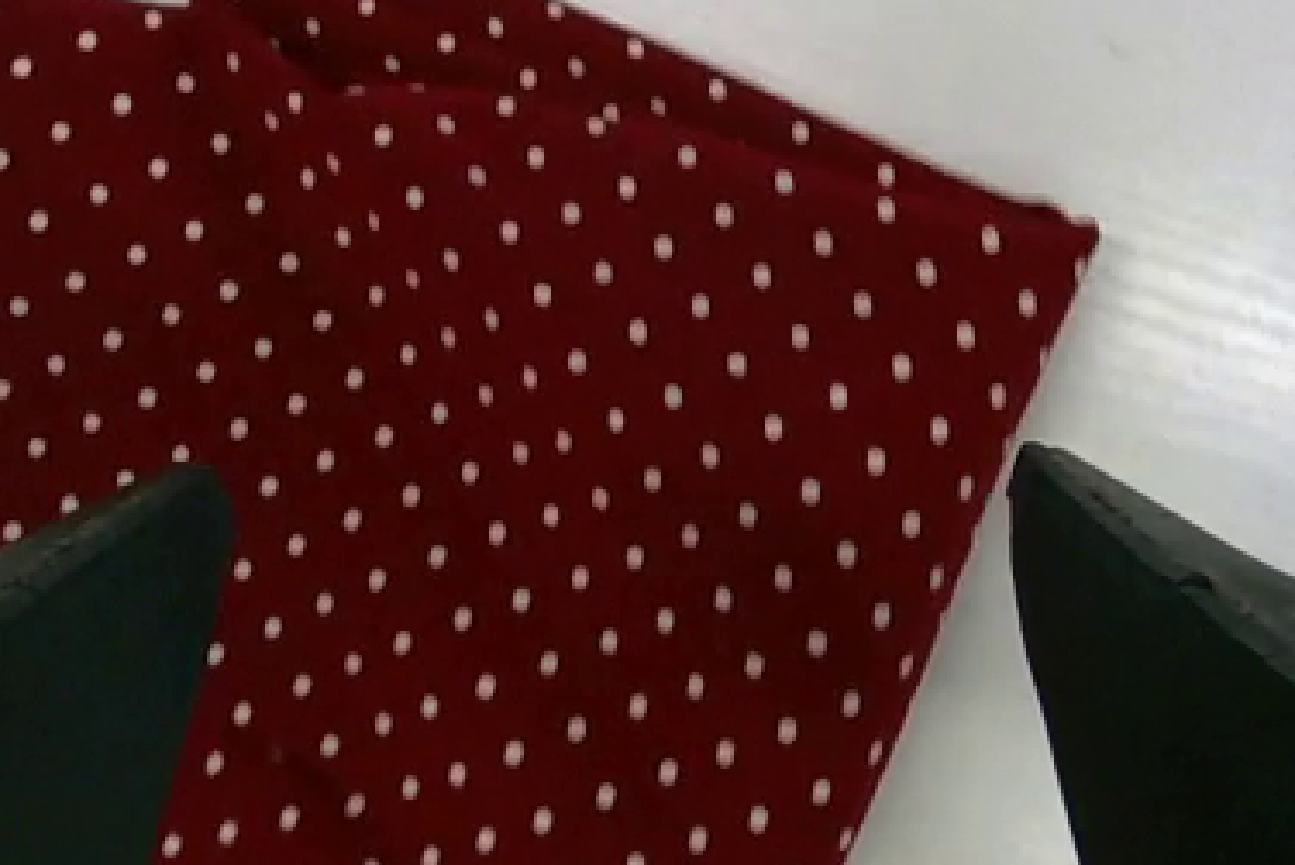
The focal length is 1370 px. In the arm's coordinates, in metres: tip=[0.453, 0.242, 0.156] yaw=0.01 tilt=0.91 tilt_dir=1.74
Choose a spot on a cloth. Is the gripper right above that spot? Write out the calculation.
Cloth: pixel (604, 384)
Going straight down, the gripper lands at: (746, 428)
Error right in the image ≈ -0.026 m
Error up in the image ≈ 0.008 m
Image right, in the arm's axes = (cos(yaw), sin(yaw)) = (cos(0.01), sin(0.01)) = (1.000, 0.010)
Image up, in the arm's axes = (-sin(yaw), cos(yaw)) = (-0.010, 1.000)
Move = error right × image right + error up × image up = -0.026 × (1.000, 0.010) + 0.008 × (-0.010, 1.000) = (-0.026, 0.008) m
New position = tip + move = (0.453, 0.242) + (-0.026, 0.008) = (0.427, 0.250) m
Length of the move = √((-0.026)² + 0.008²) = 0.027 m
Lined up (within 0.02 m)? 0.027 ≥ 0.02, so no
